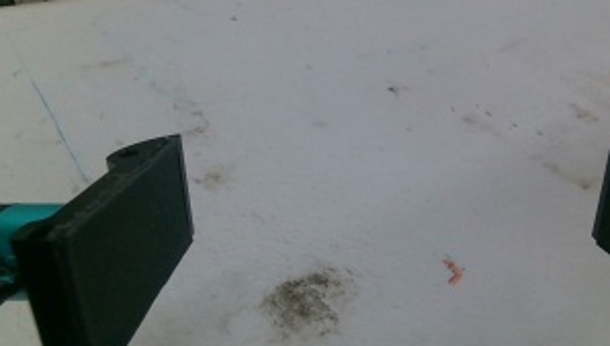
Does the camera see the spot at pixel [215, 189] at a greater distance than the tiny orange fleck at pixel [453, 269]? Yes
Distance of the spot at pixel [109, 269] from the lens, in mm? 73 mm
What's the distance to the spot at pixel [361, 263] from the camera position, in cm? 16.3 cm
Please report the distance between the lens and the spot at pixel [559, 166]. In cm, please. 20.9 cm
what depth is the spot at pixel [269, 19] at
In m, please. 0.352 m
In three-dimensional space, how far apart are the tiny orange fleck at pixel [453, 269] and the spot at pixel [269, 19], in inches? 10.3 in
